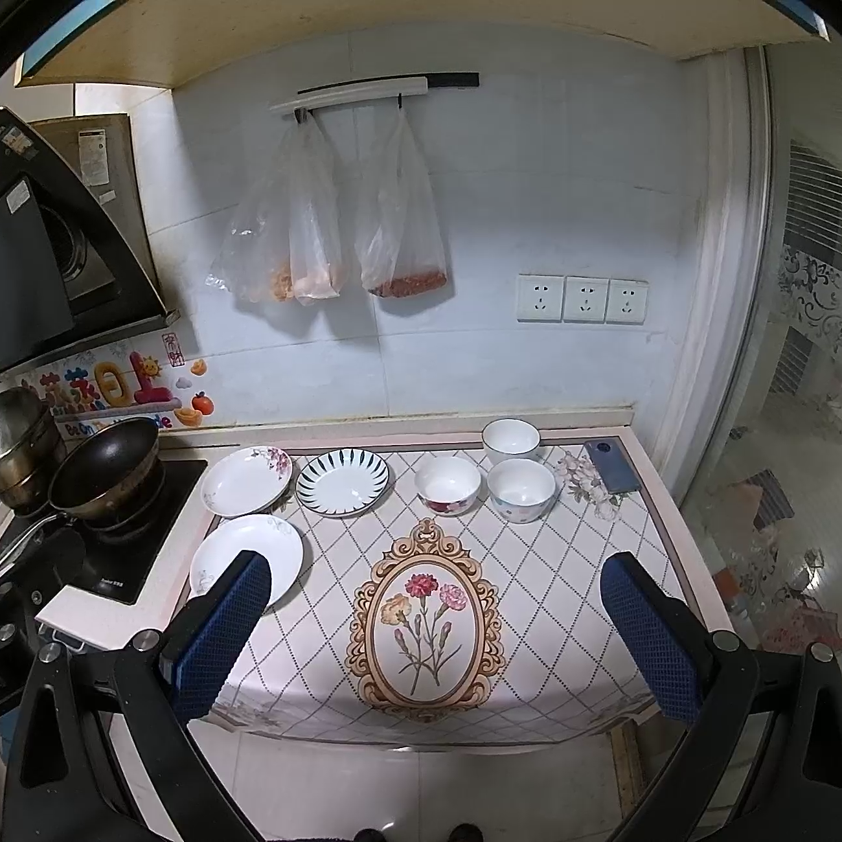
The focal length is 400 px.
Q: quick one: does the white bowl @ column 521, row 486 move right or left to get to the pan @ column 107, row 469?
Options: right | left
A: left
Q: Does the pan @ column 107, row 469 appear to the left or to the right of the blue phone in the frame?
Options: left | right
A: left
Q: Would the white bowl @ column 521, row 486 turn out narrow enough for fingers spreading to 10in?
Options: Yes | No
A: Yes
